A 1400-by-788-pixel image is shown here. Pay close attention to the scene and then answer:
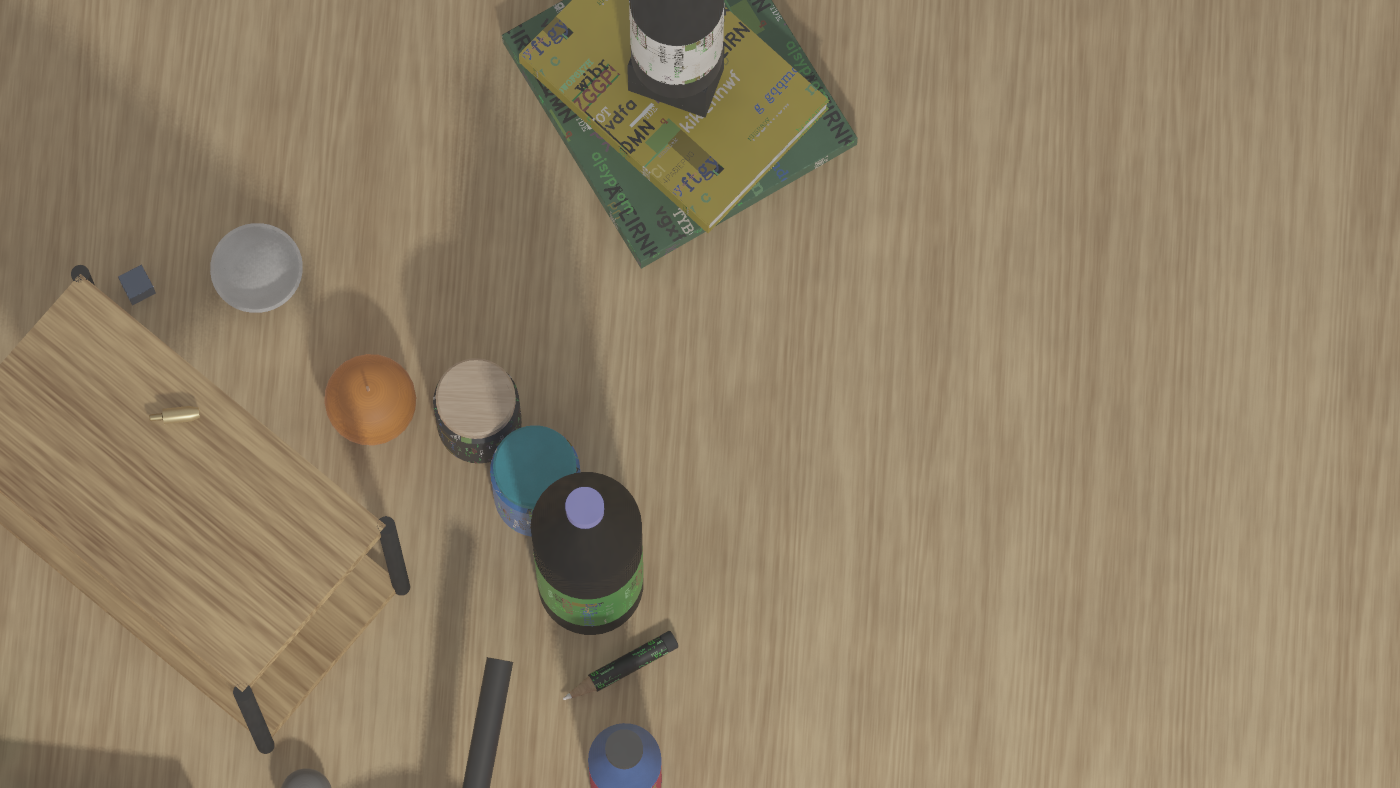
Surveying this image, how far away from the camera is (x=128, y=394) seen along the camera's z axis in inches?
173.50

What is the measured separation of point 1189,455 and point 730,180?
44.7 cm

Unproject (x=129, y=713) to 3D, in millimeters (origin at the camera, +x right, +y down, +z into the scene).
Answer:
(-471, 264, 4604)

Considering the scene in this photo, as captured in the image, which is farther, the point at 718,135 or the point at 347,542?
the point at 718,135

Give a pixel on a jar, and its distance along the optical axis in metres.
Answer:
(476, 409), 4.560 metres

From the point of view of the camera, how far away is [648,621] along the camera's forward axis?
4624 mm

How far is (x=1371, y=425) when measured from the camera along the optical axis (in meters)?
4.664

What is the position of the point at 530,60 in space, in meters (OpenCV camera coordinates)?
(-0.142, -0.280, 4.683)

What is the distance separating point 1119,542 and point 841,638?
246 mm

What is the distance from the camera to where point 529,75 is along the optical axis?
4706 mm

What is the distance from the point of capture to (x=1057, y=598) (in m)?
4.629

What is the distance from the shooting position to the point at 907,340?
467.9cm

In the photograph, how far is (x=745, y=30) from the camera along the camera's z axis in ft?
15.386

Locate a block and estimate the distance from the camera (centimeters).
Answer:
(136, 284), 466.4 centimeters

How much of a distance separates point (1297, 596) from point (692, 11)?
726mm

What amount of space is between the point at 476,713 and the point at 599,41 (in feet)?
1.948

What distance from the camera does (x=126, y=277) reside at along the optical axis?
4.665 meters
